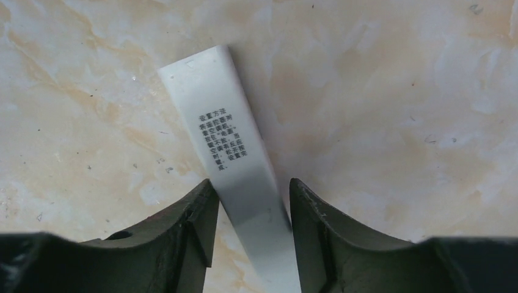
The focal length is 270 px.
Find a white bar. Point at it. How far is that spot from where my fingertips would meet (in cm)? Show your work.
Where the fingertips would meet: pixel (252, 184), depth ≈ 14.9 cm
White bar: pixel (200, 79), depth ≈ 10.8 cm
Ahead = object depth - fingertip depth = 10.8 - 14.9 = -4.1 cm
Right of the fingertips ≈ -2.0 cm
Down from the fingertips ≈ -4.8 cm
Total distance = √(ahead² + right² + down²) = √((-4.1)² + (-2.0)² + (-4.8)²) = 6.6 cm
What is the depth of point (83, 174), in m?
0.149
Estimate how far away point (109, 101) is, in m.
0.135
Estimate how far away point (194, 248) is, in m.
0.094
